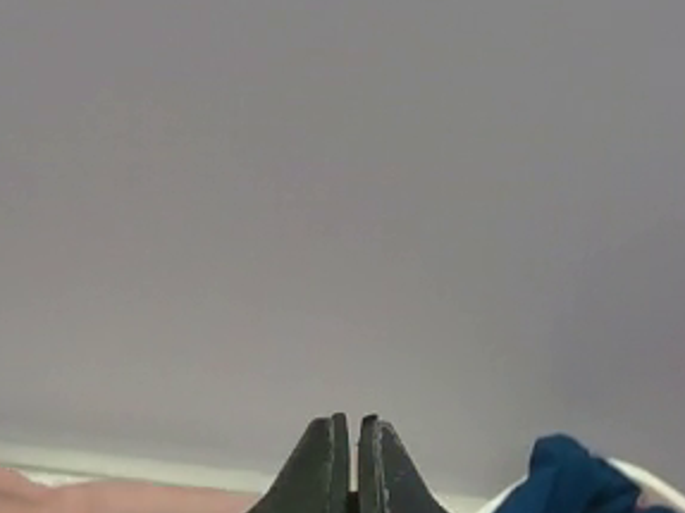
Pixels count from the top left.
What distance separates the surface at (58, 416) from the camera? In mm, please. 790 mm.
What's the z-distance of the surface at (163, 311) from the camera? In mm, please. 685 mm.
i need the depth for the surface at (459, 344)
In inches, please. 26.0 in.
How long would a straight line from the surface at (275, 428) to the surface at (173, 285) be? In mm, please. 162 mm.
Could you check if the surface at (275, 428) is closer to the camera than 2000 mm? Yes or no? Yes.
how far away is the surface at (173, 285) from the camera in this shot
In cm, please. 66.7 cm.
